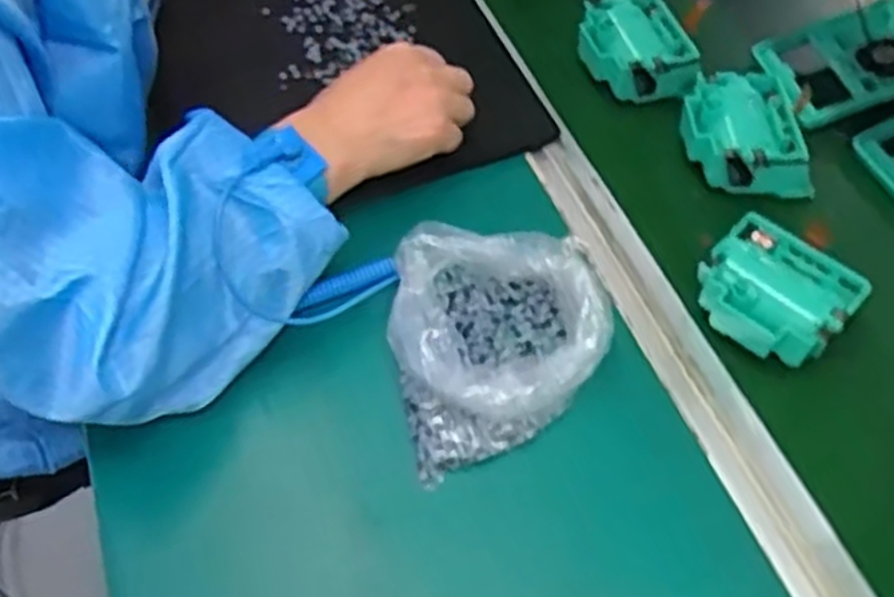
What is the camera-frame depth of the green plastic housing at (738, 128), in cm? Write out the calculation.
Edge pixels: (680, 135), (802, 135)
Real size parallel to the image plane ≈ 7.9 cm
Size in the image = 802 - 680 = 122 px
Focal length ≈ 880 px
Distance = focal length * real size / size in the image = 880 * 7.9 / 122 = 57.0 cm
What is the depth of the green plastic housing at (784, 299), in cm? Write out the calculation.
Edge pixels: (711, 250), (842, 331)
Real size parallel to the image plane ≈ 8.5 cm
Size in the image = sqrt((842 - 711)^2 + (331 - 250)^2) = 154 px
Distance = focal length * real size / size in the image = 880 * 8.5 / 154 = 48.6 cm
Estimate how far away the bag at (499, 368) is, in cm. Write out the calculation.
Edge pixels: (434, 221), (434, 484)
Real size parallel to the image plane ≈ 14.1 cm
Size in the image = 484 - 221 = 263 px
Distance = focal length * real size / size in the image = 880 * 14.1 / 263 = 47.2 cm
